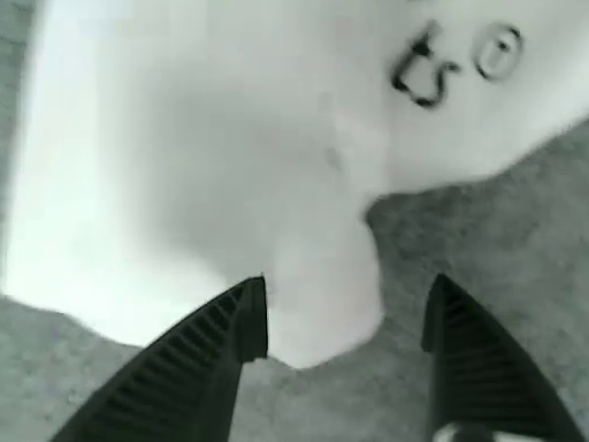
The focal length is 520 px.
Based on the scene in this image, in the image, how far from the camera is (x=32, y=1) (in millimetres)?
142

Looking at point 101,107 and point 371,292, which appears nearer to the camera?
point 101,107

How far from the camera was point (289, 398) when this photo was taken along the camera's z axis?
0.182 meters

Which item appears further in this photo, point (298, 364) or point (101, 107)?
point (298, 364)

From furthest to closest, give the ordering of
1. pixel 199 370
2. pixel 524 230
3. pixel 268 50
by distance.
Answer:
pixel 524 230 > pixel 268 50 > pixel 199 370

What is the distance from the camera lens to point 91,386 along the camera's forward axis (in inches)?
7.18

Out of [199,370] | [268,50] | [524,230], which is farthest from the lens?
[524,230]

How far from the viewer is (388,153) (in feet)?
0.470

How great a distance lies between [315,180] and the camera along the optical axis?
150 mm

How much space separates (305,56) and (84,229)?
0.274ft

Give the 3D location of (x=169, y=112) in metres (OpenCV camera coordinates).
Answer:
(-0.034, -0.029, 0.140)

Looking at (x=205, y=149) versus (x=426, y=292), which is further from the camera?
(x=426, y=292)

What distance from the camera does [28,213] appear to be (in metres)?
0.162

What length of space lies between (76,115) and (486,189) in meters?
0.121

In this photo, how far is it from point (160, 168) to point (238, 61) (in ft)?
0.120

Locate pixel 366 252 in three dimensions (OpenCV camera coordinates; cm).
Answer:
(2.2, 1.0, 16.0)

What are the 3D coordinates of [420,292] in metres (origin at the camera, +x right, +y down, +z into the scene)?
(0.041, 0.023, 0.168)

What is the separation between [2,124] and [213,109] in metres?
0.065

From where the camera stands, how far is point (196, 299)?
0.156 meters

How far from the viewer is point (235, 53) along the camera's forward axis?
13.9 centimetres

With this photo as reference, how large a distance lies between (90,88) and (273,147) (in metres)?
0.053

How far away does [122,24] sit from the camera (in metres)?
0.139

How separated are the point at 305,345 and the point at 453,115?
0.085 metres
